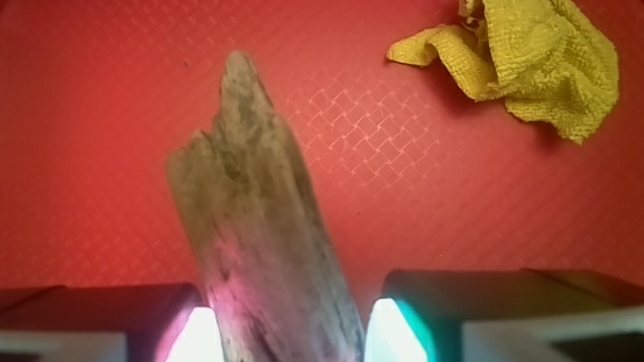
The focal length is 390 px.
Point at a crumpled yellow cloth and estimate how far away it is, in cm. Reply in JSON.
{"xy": [529, 48], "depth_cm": 14.1}
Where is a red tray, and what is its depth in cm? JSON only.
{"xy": [98, 113], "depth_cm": 21.0}
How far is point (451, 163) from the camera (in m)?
0.19
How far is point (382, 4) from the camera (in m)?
0.19
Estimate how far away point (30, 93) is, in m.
0.22
